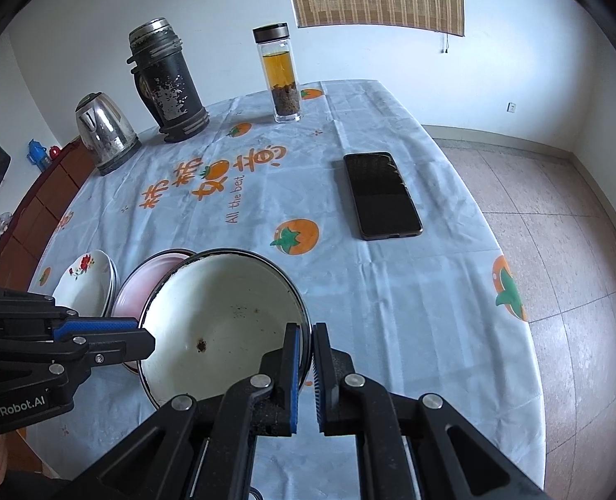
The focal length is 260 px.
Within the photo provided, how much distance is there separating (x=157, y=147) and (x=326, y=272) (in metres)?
0.584

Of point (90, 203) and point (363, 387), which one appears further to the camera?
point (90, 203)

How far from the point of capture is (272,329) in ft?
0.489

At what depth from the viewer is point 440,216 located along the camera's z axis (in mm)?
286

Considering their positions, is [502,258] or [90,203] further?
[90,203]

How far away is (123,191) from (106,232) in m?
0.129

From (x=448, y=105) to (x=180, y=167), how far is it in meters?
2.027

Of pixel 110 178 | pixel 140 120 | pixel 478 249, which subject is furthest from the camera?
pixel 140 120

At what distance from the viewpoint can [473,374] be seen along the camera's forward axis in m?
0.177

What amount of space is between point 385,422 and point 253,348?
0.111 meters

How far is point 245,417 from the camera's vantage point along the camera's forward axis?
5.8cm

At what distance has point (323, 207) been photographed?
1.045 feet

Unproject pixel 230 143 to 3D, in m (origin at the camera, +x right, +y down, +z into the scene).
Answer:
(-0.156, -0.218, 0.466)

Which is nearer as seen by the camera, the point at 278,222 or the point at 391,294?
the point at 391,294

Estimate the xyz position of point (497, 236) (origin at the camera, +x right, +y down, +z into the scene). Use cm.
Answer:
(112.3, -9.7, 120.1)

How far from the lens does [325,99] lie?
0.541 metres

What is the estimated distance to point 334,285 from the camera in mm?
252

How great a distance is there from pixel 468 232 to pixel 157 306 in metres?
0.325

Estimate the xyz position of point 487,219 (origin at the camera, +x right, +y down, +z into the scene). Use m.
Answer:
(1.111, -0.204, 1.280)

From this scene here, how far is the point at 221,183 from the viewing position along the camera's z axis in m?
0.381

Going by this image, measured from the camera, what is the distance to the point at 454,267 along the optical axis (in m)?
0.244

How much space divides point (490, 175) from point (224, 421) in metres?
2.128

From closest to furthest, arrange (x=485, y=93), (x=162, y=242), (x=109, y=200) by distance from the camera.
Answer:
(x=162, y=242) < (x=109, y=200) < (x=485, y=93)
